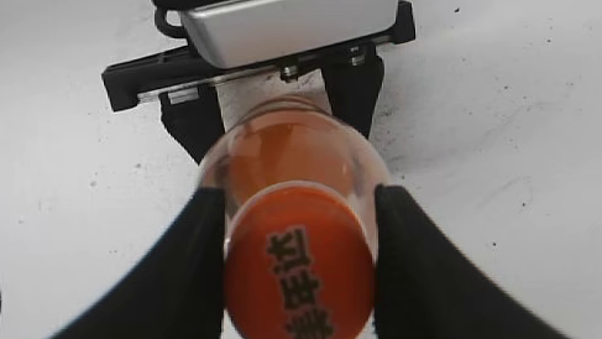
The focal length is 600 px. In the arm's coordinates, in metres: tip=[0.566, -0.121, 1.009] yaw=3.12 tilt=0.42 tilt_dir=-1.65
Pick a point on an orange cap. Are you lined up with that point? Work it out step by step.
Orange cap: pixel (298, 271)
Spot straight below the gripper: (302, 240)
Offset right in the image ~ -0.002 m
Offset up in the image ~ -0.001 m
Image right, in the arm's axes = (cos(yaw), sin(yaw)) = (cos(3.12), sin(3.12)) = (-1.000, 0.022)
Image up, in the arm's axes = (-sin(yaw), cos(yaw)) = (-0.022, -1.000)
Move = offset right * image right + offset up * image up = -0.002 * (-1.000, 0.022) + (-0.001) * (-0.022, -1.000) = (0.002, 0.001) m
Target = tip + move = (0.566, -0.121) + (0.002, 0.001) = (0.568, -0.120) m
Length of the move = sqrt(0.002**2 + 0.001**2) = 0.002 m
Lined up (within 0.02 m)? 0.002 < 0.02, so yes
